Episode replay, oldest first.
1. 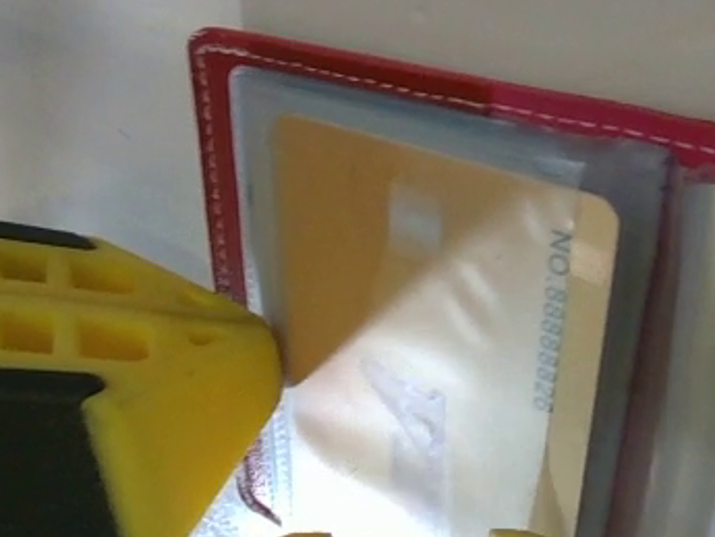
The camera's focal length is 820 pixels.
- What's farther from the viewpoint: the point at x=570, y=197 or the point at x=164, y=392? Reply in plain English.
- The point at x=164, y=392 lies farther out.
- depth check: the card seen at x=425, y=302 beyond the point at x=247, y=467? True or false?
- False.
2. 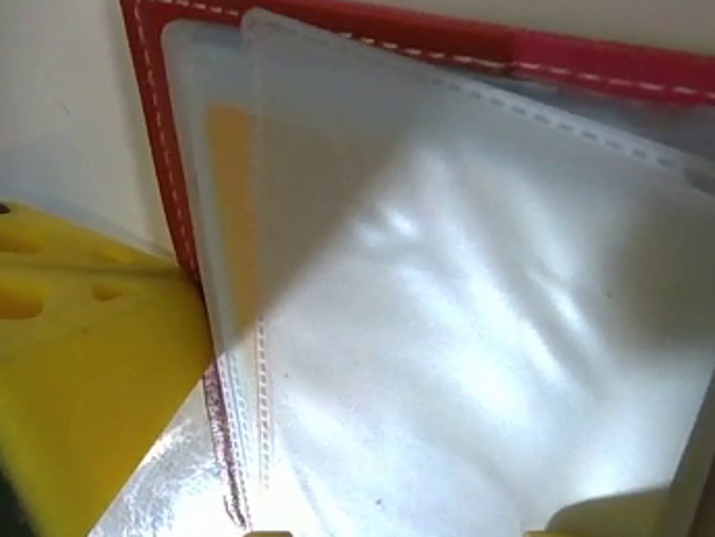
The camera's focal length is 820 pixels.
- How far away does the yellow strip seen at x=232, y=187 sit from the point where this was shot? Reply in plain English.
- Roughly 11.0 cm.
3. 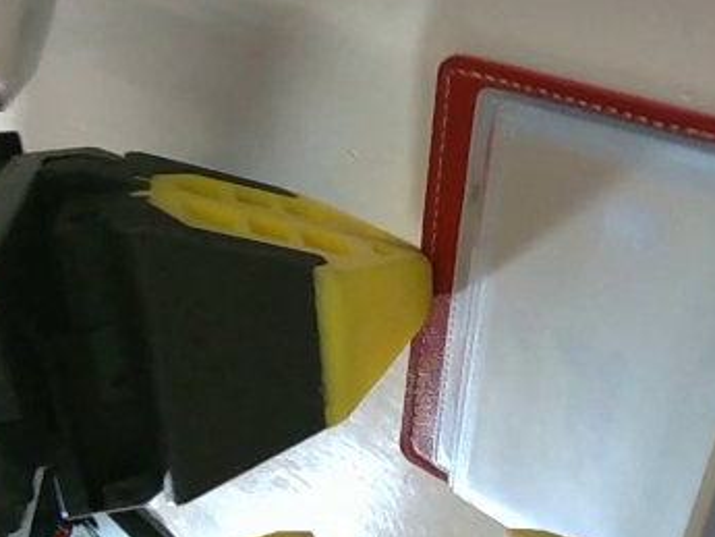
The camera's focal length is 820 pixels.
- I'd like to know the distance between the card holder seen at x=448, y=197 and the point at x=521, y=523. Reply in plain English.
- My estimate is 7.4 cm.
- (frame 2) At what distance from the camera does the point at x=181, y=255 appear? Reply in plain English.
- About 13.1 cm from the camera.
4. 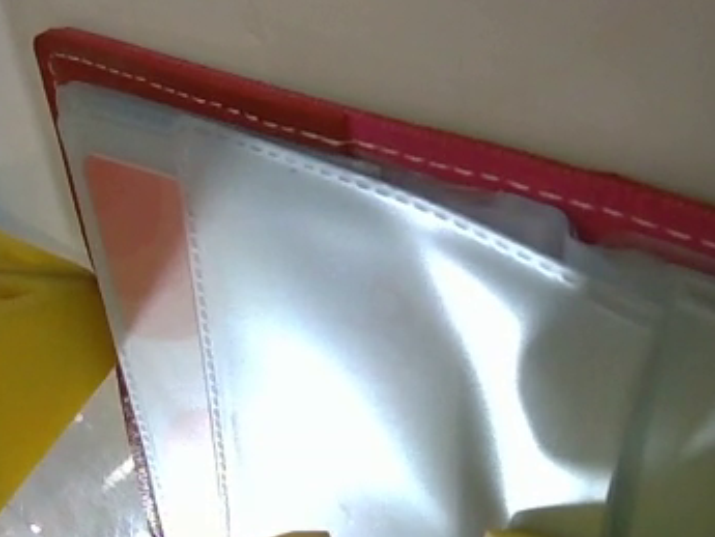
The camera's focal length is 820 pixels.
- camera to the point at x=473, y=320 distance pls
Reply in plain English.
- The depth is 7.8 cm.
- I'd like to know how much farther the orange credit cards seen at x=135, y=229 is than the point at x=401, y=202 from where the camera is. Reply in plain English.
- It's 3.3 cm deeper.
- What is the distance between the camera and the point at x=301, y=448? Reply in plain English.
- Somewhere near 11.0 cm.
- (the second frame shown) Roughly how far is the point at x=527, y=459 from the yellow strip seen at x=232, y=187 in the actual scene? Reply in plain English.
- Estimated: 5.2 cm.
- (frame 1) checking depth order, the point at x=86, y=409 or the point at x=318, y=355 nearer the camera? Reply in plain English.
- That would be the point at x=86, y=409.
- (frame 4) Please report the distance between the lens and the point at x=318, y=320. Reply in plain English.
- It's about 9.5 cm away.
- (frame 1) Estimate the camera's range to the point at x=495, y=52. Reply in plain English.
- Around 10.2 cm.
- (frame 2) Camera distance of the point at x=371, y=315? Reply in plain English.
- Its depth is about 10.4 cm.
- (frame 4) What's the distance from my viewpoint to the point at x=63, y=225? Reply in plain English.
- It's 14.3 cm away.
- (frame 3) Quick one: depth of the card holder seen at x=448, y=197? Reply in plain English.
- 17.5 cm, roughly.
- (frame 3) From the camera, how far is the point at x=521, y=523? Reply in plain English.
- 17.9 cm or so.
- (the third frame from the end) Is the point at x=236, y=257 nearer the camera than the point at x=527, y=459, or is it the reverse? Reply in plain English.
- The point at x=527, y=459 is the nearer one.
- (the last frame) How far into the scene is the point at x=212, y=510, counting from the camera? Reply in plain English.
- It's about 13.9 cm away.
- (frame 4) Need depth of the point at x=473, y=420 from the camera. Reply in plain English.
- The camera is 8.4 cm from the point at x=473, y=420.
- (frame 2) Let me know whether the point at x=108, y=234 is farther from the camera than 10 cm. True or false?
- True.
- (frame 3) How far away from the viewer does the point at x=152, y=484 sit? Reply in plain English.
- 16.3 cm from the camera.
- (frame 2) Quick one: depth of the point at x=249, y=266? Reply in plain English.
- It's about 11.6 cm away.
